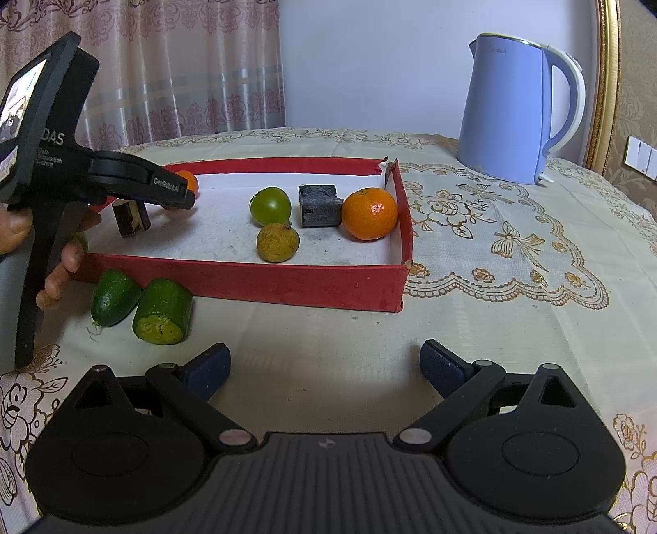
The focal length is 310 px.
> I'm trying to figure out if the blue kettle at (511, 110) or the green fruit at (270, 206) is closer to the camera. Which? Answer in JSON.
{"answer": "green fruit"}
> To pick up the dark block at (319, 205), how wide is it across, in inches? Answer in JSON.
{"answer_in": 1.3}
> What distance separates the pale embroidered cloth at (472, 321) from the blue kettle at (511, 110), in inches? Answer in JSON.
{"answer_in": 14.3}
